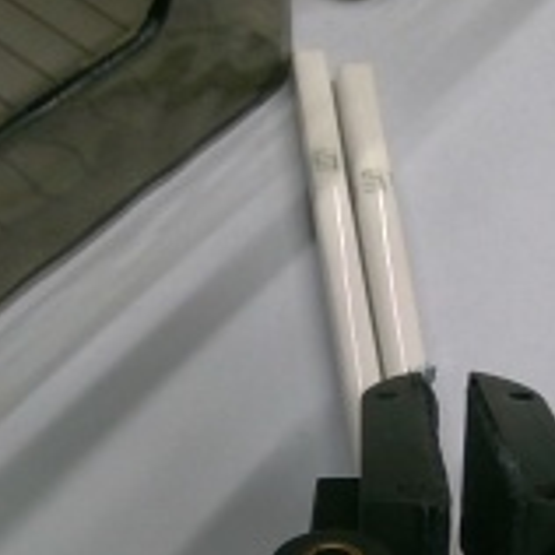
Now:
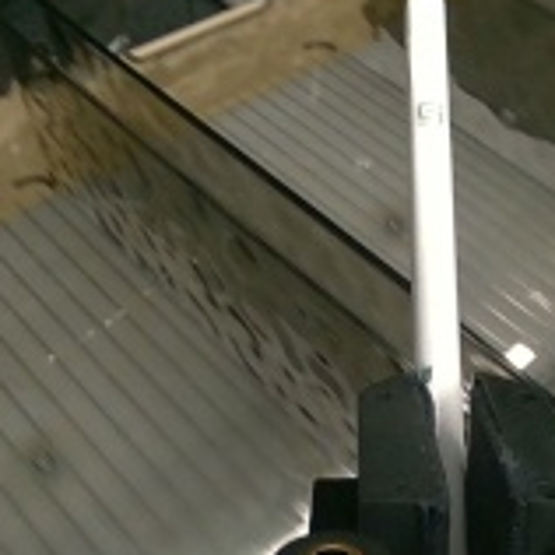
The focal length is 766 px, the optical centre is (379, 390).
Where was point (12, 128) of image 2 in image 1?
out of view
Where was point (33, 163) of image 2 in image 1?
out of view
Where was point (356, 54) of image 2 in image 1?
out of view
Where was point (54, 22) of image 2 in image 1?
out of view
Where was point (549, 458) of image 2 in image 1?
on the gripper
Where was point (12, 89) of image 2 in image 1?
out of view
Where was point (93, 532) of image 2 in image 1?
out of view
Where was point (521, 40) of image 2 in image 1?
out of view
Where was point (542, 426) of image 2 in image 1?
on the gripper
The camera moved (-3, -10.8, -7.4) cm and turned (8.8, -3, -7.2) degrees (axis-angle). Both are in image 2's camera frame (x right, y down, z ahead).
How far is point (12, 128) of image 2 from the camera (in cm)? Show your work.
Match in image 1: out of view, so can't triangulate
Depth by eye ≈ 30.4 cm
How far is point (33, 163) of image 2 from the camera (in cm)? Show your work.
Match in image 1: out of view, so can't triangulate
Depth by eye ≈ 31.8 cm
